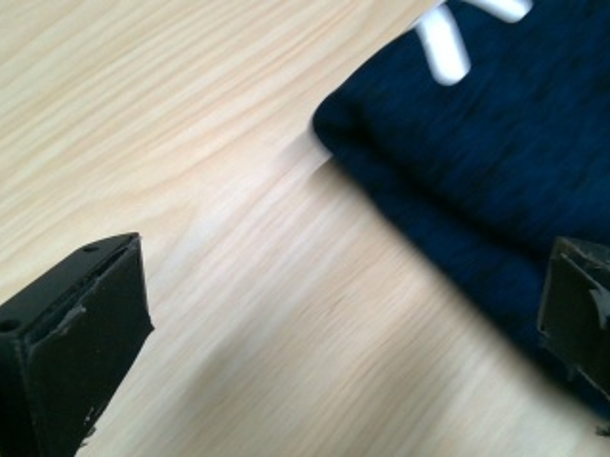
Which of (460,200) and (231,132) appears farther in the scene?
(231,132)

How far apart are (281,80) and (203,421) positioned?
0.132 metres

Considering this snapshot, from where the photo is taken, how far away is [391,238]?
0.462 ft

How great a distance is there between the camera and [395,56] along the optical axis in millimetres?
150

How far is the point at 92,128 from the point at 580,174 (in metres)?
0.176

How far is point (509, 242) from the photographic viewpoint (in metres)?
0.132

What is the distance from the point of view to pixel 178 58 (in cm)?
18.0

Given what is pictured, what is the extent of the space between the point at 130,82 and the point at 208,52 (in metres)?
0.036

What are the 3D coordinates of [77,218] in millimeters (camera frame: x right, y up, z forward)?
(-78, 4, 141)

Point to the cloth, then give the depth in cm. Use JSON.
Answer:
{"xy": [559, 151], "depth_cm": 13.9}

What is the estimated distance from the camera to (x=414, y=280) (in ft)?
0.439

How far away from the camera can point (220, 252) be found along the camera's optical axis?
0.449 feet

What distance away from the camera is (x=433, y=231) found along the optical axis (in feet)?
0.453

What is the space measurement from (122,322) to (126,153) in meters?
0.092

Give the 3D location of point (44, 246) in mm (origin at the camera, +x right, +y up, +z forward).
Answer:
(-86, -6, 136)

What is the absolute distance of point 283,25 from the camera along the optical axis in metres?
0.192

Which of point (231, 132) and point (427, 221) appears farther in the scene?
point (231, 132)
